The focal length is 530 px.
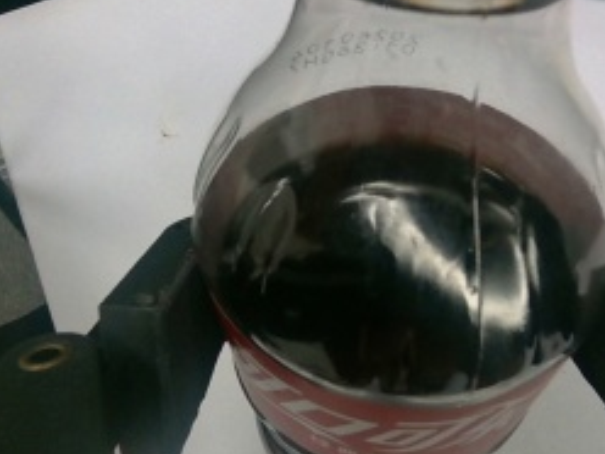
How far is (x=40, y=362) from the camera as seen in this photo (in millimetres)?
75

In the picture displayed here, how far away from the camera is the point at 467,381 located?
2.77 inches

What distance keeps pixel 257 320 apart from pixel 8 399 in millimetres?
32

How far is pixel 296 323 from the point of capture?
7.3 cm

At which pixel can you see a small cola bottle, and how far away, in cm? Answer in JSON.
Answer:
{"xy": [398, 242], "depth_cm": 6.8}

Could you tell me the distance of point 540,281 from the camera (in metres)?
0.071

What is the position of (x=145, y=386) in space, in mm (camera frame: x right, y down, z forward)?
(-22, 23, 78)

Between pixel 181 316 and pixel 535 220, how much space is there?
5.4 cm

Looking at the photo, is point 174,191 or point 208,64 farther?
point 208,64

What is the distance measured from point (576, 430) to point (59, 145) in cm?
28.9

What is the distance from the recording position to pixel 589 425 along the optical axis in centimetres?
18.0

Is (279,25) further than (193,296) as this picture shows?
Yes

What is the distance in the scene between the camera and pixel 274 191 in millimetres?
75

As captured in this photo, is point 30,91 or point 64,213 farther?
point 30,91

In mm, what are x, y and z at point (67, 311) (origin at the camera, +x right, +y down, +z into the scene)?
(-102, 37, 240)

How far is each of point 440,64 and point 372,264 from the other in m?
0.027

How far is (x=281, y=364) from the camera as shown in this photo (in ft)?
0.251

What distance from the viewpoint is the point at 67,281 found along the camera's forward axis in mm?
249
